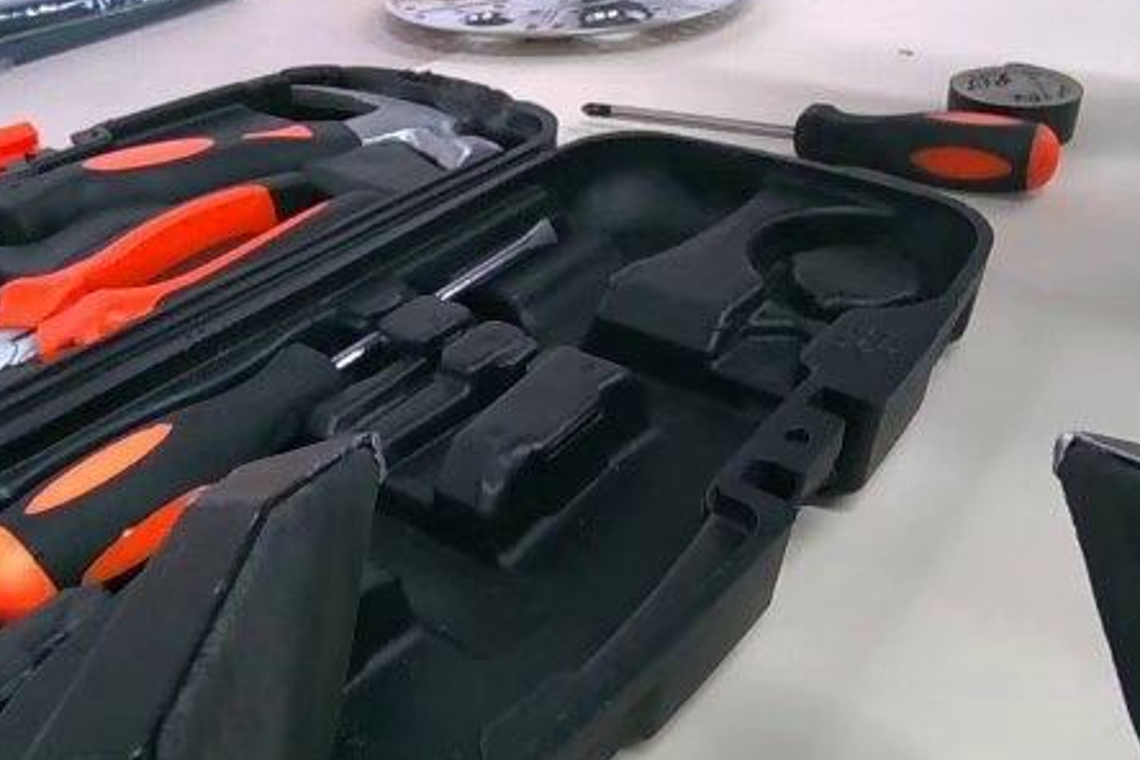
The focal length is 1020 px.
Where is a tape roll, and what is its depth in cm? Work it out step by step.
Location: (1018, 91)
Opposite edges: (953, 75), (1079, 111)
Size in the image = sqrt((1079 - 953)^2 + (111 - 75)^2) = 131 px
Real size ≈ 5.2 cm
Distance = focal length * real size / size in the image = 1020 * 5.2 / 131 = 40.5 cm
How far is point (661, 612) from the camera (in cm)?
16.2
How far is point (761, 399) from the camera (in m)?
0.229
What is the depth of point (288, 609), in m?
0.078
